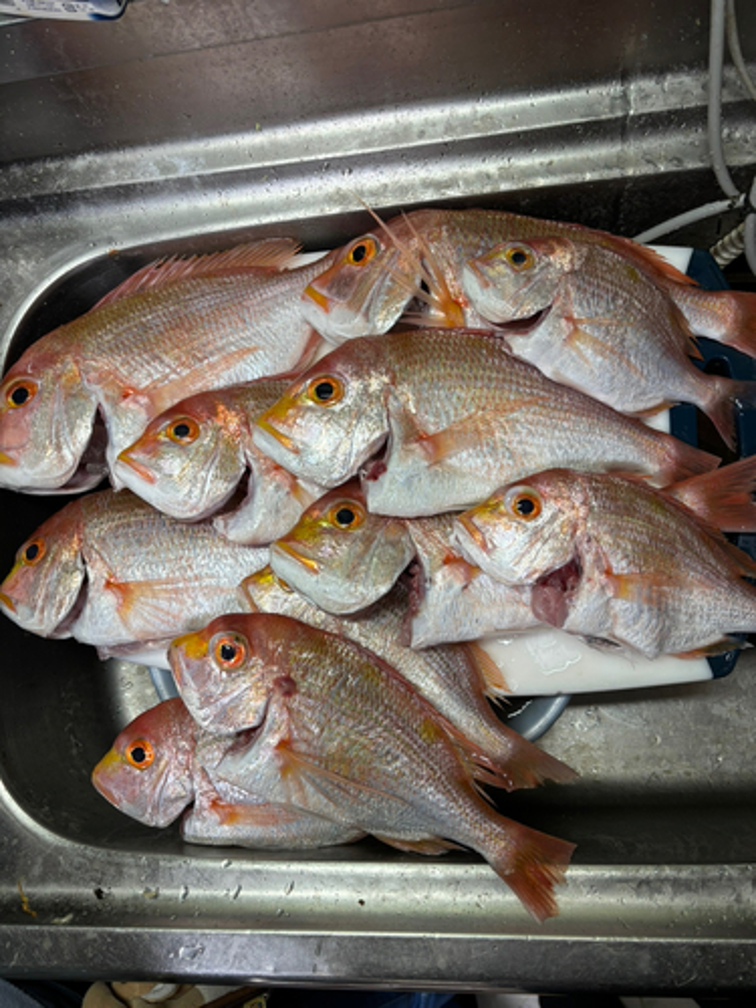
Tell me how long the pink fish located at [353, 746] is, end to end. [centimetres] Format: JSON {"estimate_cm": 28.1}
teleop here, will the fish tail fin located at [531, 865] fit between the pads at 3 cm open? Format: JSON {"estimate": false}
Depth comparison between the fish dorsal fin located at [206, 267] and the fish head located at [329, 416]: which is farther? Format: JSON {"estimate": "fish dorsal fin"}
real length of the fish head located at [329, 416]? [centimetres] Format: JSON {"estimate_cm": 9.3}
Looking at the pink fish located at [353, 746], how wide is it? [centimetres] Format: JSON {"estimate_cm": 10.2}
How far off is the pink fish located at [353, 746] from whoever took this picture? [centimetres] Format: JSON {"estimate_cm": 54.9}
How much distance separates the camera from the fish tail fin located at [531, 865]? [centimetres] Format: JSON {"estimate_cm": 55.1}
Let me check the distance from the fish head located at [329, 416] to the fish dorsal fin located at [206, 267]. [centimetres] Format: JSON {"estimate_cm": 20.4}
